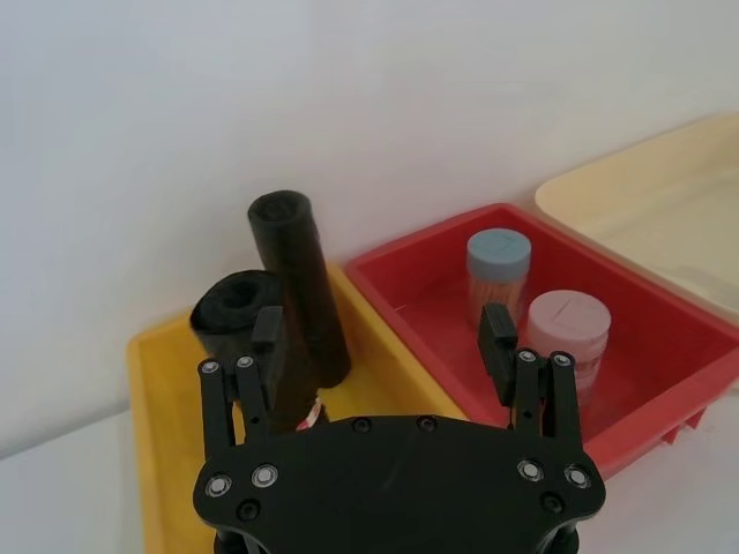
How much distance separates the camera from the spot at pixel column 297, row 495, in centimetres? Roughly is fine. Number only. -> 10
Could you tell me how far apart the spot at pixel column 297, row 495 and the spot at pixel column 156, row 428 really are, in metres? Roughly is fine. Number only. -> 0.25
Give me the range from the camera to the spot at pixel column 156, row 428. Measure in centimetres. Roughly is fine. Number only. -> 31
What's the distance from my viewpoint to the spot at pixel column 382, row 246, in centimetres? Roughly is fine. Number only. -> 42
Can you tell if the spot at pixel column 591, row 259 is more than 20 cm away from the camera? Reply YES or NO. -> YES
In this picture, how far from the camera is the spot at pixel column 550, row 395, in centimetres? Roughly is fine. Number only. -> 14
